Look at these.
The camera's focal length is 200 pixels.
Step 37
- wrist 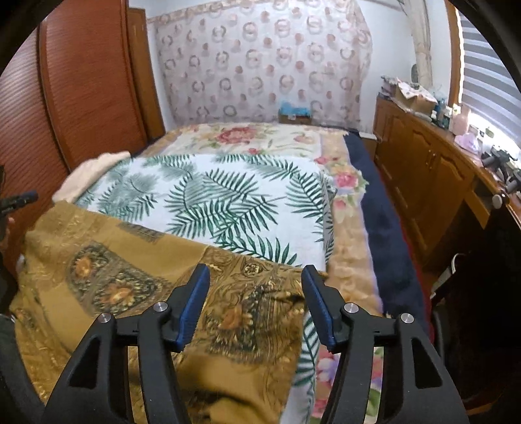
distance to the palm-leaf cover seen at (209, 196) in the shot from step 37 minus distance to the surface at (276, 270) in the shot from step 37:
0.124 metres
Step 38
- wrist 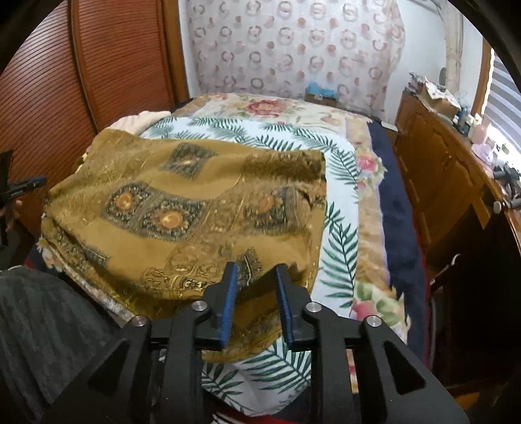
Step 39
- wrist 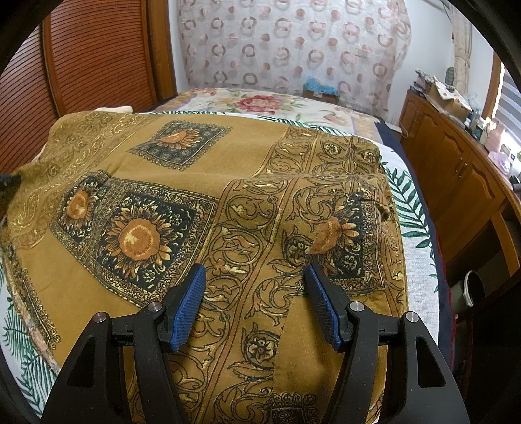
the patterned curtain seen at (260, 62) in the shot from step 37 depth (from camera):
1.575 metres
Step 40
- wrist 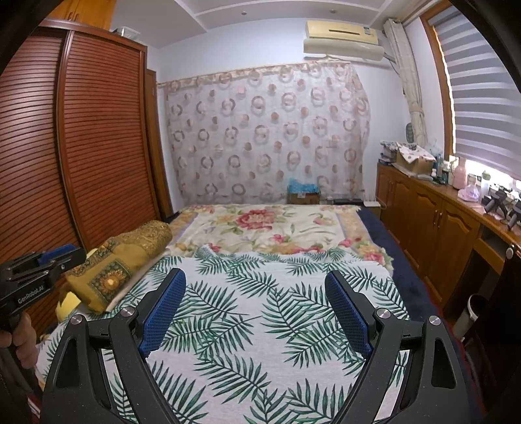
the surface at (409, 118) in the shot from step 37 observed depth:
1.012 metres
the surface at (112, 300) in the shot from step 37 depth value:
0.159 metres
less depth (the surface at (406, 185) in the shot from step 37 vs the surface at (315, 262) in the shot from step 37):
the surface at (315, 262) in the shot from step 37
